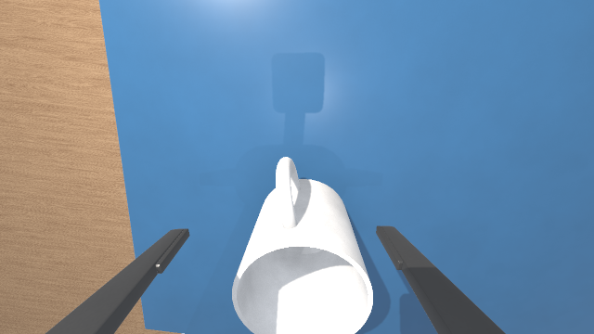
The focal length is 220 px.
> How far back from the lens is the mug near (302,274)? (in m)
0.216
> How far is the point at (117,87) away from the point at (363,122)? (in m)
0.220
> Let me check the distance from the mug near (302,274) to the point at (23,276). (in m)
1.943
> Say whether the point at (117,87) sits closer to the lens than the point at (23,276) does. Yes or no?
Yes.
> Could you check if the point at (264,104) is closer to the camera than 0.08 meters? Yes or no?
No.
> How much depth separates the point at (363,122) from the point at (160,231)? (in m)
0.045
